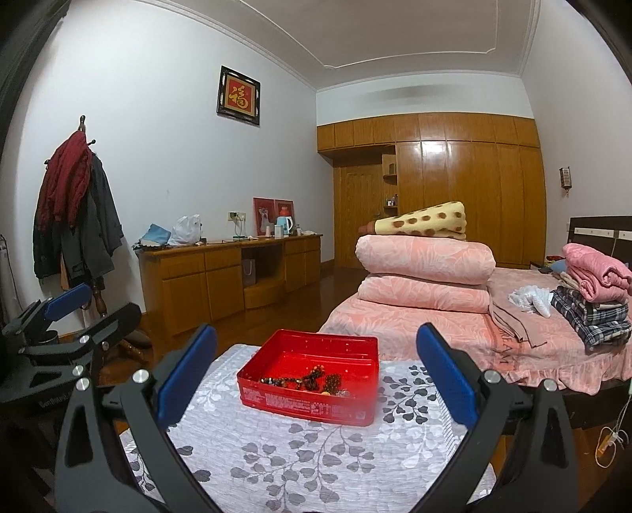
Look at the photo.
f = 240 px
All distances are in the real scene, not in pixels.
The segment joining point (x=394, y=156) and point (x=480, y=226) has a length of 1.65 m.
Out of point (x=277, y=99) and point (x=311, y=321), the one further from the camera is point (x=277, y=99).
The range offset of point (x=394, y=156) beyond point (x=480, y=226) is 0.65 m.
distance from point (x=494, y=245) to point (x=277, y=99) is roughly 3.59 m
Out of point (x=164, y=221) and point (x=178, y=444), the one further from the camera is point (x=164, y=221).
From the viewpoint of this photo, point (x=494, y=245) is 2.64 m away.
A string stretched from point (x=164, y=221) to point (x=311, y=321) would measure 1.52 m.
